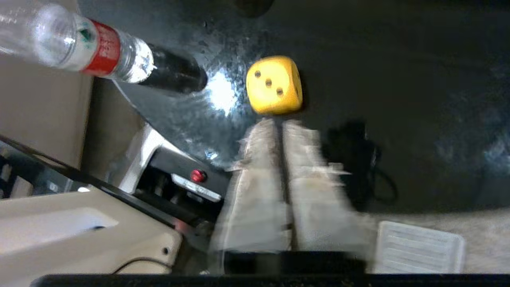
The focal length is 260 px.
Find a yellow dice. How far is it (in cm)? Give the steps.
Pixel: (273, 82)
Edges: (247, 90), (300, 81)
Size in pixels = sqrt((300 - 247)^2 + (90 - 81)^2) = 54 px
Actual size: about 6.0 cm
Distance = focal length * actual size / size in pixels = 260 * 6.0 / 54 = 28.9 cm
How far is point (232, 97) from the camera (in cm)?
35.1
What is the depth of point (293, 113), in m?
0.319
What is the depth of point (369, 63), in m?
0.288
